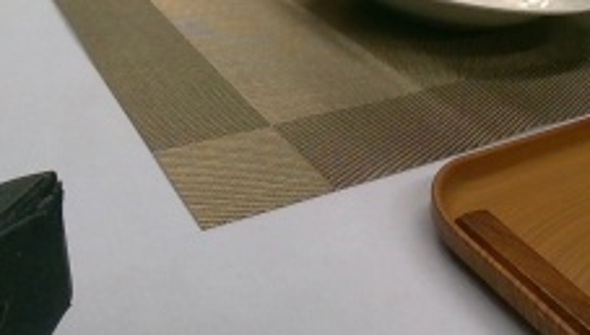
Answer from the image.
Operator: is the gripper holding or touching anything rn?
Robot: No, nothing is visibly held or touched by the gripper.
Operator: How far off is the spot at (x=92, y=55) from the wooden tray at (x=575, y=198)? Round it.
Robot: 24 centimeters
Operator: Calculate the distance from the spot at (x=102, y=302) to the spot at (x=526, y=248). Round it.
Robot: 13 centimeters
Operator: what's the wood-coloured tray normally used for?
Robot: Carrying or serving food and dishes
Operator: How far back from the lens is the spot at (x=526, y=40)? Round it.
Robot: 37 centimeters
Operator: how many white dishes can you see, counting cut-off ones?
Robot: There is one white dish, partly in view at the top.
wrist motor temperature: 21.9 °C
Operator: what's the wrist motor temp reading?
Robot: The wrist motor temperature is 21.9 °C.
